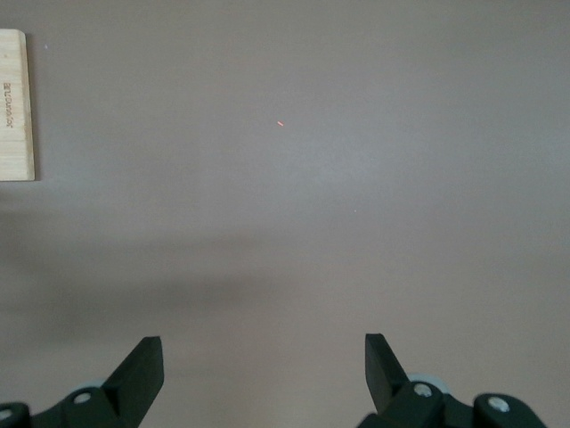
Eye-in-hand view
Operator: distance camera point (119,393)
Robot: 4.5 in
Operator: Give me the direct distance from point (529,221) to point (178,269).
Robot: 24.4 in
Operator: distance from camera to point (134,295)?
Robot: 23.3 in
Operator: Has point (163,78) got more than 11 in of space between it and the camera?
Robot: Yes
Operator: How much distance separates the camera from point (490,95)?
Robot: 23.0 in
